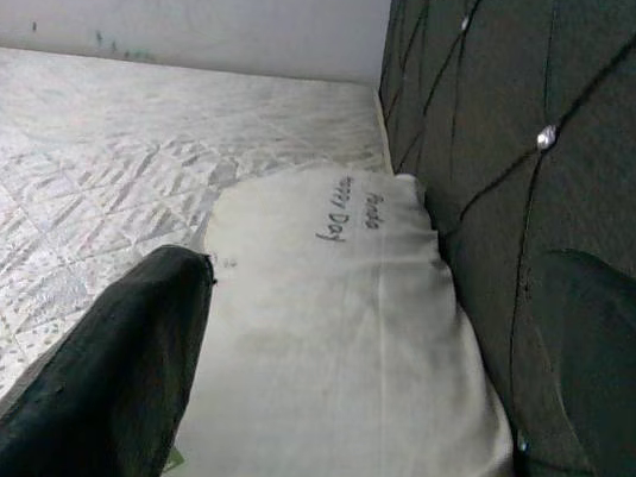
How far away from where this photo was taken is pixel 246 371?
389 millimetres

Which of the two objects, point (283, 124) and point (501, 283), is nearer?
point (501, 283)

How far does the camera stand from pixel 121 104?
1193 mm

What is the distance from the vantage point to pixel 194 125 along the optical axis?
3.678ft

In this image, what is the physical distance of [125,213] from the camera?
826 mm

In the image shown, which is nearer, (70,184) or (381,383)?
(381,383)

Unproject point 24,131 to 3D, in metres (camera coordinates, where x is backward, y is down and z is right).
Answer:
(-1.041, -0.225, -0.617)

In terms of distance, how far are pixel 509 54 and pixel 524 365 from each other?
0.895 ft

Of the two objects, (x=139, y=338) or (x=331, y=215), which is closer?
(x=139, y=338)

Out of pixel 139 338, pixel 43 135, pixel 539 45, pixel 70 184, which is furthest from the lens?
pixel 43 135

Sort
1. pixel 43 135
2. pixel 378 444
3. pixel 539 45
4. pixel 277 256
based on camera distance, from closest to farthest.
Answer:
pixel 378 444, pixel 539 45, pixel 277 256, pixel 43 135

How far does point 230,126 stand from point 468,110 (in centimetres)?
70.8

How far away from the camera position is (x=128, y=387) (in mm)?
65

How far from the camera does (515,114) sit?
0.406 meters

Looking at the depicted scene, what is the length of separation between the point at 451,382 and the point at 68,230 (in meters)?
0.652

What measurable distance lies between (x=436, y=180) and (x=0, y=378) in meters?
0.572

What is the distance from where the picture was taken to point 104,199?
85.8 cm

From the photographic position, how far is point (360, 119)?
121.2 cm

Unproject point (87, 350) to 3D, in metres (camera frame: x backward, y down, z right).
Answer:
(-0.064, 0.015, -0.030)

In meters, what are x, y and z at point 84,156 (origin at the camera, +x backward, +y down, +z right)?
(-0.973, -0.162, -0.459)

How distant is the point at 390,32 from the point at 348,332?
3.478ft

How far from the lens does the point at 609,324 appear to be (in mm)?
75

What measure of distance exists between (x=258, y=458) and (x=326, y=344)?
0.328 feet
